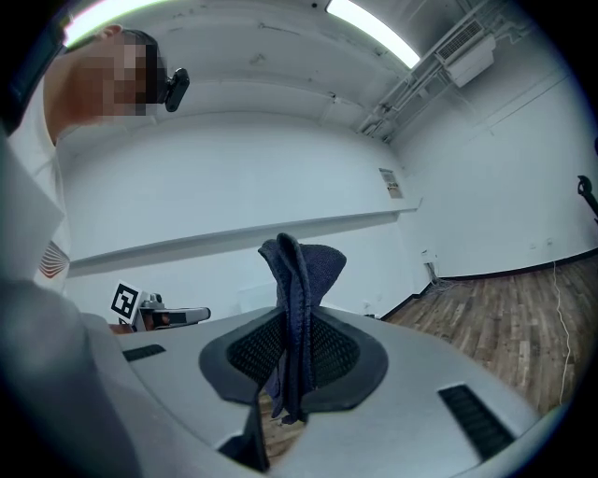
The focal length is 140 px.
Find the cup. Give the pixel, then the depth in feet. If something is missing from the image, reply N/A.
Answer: N/A
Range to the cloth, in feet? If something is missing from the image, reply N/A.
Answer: roughly 0.3 feet
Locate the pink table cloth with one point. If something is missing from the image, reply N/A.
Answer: N/A
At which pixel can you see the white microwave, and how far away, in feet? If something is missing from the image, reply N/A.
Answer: N/A
